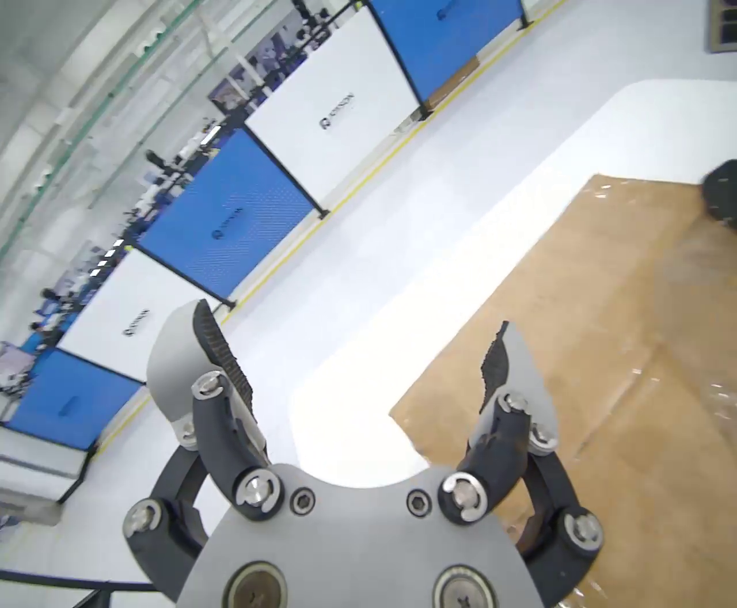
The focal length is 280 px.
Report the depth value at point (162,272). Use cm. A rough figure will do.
258 centimeters
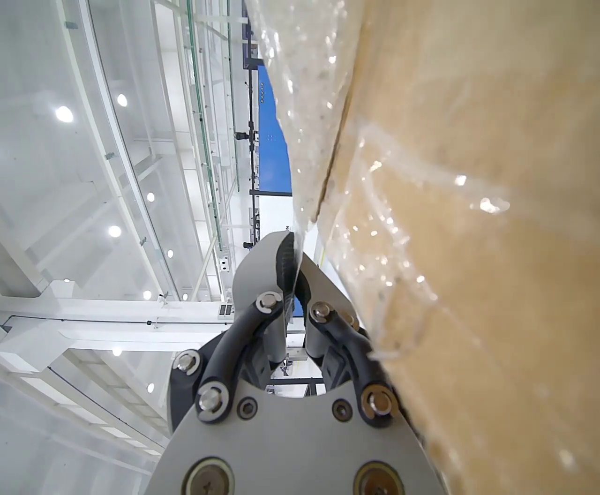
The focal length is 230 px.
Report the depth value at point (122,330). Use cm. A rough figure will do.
426 centimeters
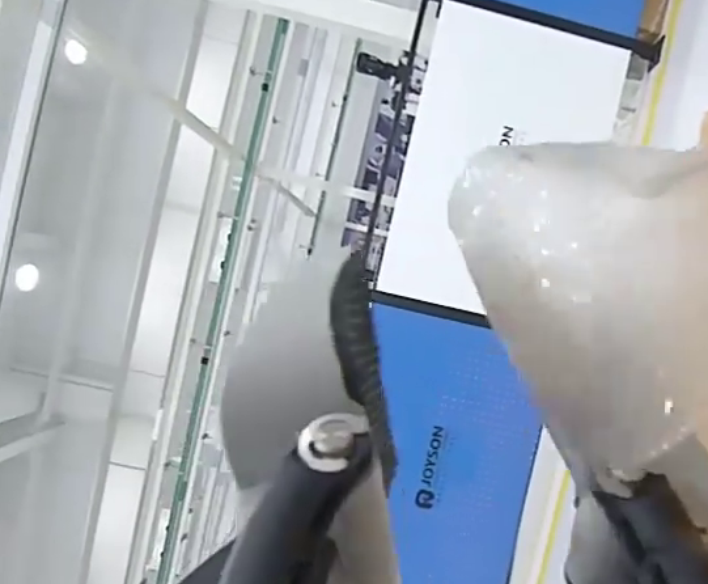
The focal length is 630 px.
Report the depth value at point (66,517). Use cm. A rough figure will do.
681 centimeters
